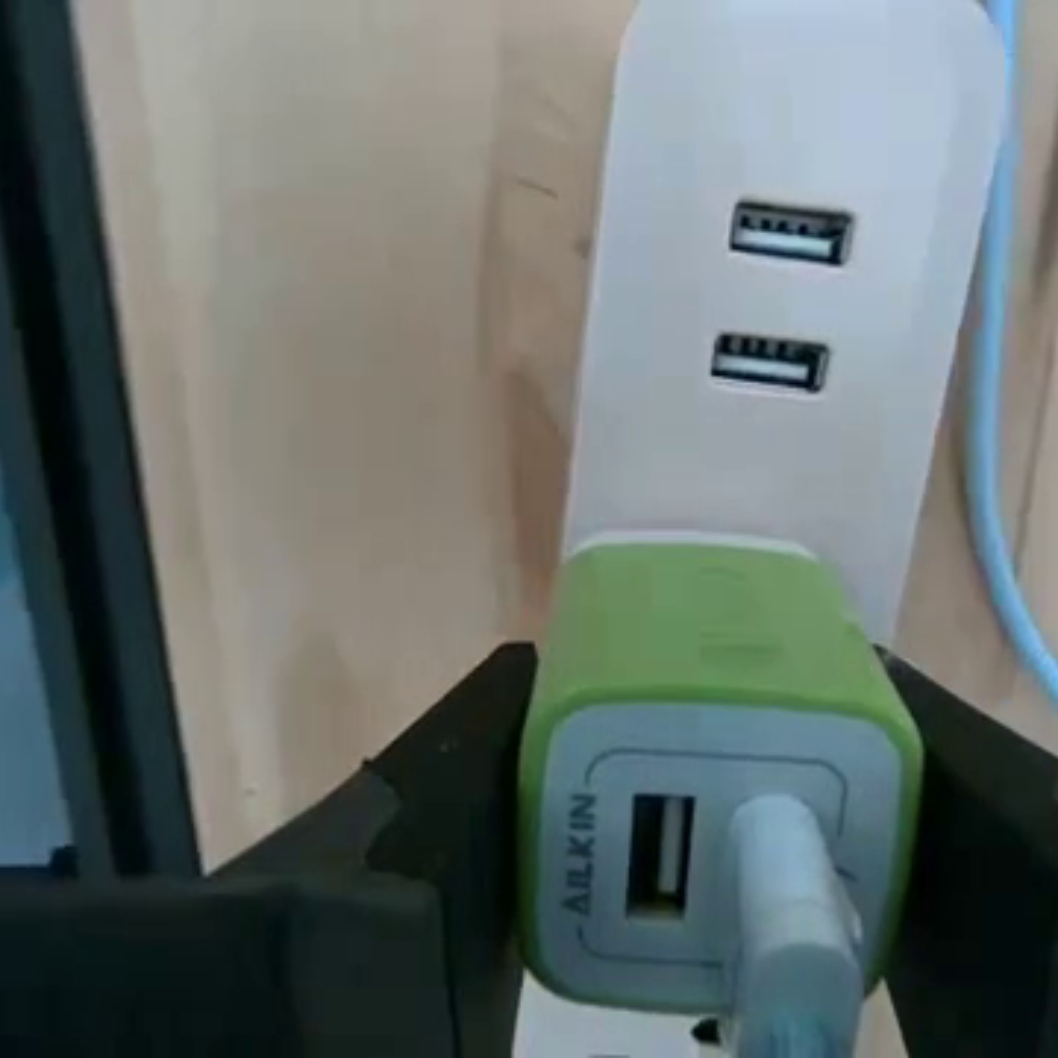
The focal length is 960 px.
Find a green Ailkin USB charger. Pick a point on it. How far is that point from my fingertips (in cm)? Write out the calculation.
Where the fingertips would meet: pixel (692, 689), depth ≈ 10.9 cm
Green Ailkin USB charger: pixel (718, 747), depth ≈ 7.2 cm
Forward = object depth - fingertip depth = 7.2 - 10.9 = -3.7 cm
Right of the fingertips ≈ -0.2 cm
Down from the fingertips ≈ -0.2 cm
Distance = sqrt(forward^2 + right^2 + down^2) = sqrt((-3.7)^2 + (-0.2)^2 + (-0.2)^2) = 3.7 cm
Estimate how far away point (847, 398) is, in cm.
9.9
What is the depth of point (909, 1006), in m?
0.083
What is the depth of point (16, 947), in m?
0.034
